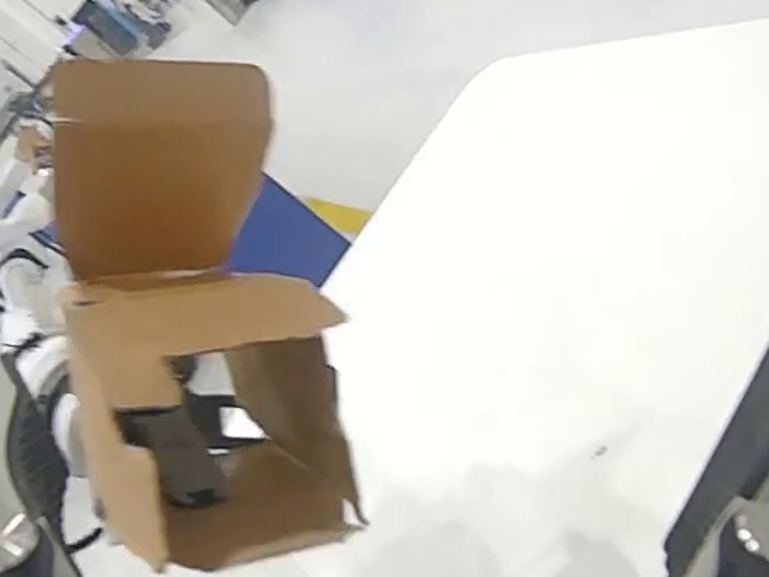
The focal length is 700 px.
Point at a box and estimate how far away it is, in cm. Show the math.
Position in the image: (149, 194)
Opposite edges: (67, 322), (324, 297)
Span in the image = sqrt((324 - 67)**2 + (322 - 297)**2) = 258 px
Physical span ~ 8.2 cm
Distance from the camera = focal length * physical span / span in the image = 700 * 8.2 / 258 = 22.2 cm
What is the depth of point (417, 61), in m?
2.94
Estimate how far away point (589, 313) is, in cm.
52.7
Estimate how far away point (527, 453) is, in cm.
49.1
